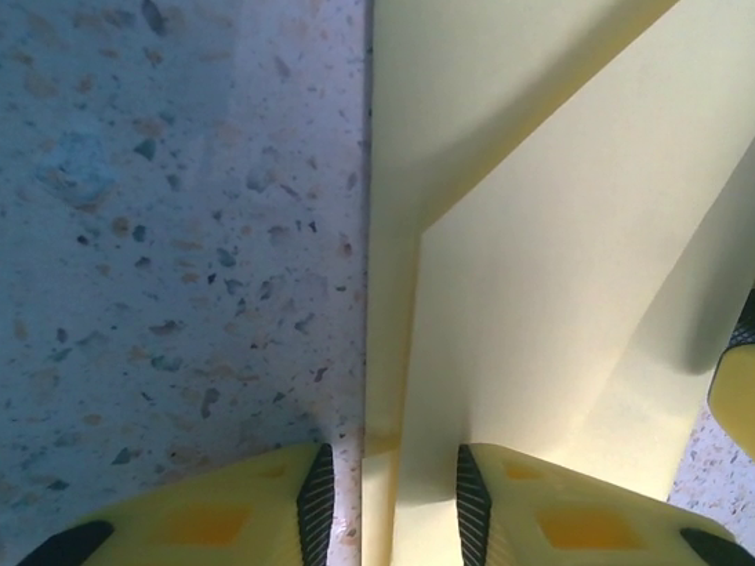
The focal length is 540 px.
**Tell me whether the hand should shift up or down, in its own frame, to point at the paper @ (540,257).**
Up

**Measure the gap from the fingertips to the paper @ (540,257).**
Approx. 4.4 centimetres

